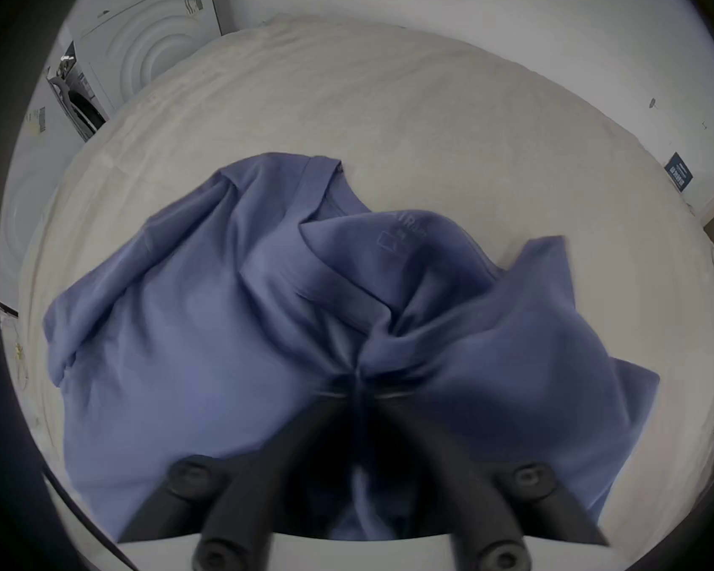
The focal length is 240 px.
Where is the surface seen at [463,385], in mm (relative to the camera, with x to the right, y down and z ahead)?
(50, 48, 100)

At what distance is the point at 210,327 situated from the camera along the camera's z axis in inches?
4.42

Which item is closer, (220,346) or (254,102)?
(220,346)

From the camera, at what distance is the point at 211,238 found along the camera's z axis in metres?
0.126

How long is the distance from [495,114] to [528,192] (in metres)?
0.123

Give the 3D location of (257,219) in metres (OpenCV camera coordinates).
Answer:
(-0.059, -0.038, 0.129)

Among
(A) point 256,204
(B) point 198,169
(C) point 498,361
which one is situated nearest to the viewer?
(C) point 498,361

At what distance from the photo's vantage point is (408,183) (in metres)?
0.144

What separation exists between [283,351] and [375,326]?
4.7 centimetres

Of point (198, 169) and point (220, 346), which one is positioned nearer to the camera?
point (220, 346)

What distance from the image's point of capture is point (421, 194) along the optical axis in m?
0.141

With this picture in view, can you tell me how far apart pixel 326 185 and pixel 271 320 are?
84mm

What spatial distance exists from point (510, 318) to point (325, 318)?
0.310 feet

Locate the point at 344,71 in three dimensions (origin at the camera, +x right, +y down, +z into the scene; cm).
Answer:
(-1.6, -26.2, 21.4)

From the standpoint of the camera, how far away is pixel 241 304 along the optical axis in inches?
4.58

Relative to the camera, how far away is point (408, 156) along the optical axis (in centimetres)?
15.3

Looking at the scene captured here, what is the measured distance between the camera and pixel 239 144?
163mm

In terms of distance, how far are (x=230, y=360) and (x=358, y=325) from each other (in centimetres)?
6.9

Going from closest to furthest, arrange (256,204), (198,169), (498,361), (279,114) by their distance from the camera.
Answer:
1. (498,361)
2. (256,204)
3. (198,169)
4. (279,114)

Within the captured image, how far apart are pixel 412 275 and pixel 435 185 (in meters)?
0.073

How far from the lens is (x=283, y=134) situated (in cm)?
16.4

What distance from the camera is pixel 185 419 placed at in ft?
0.316
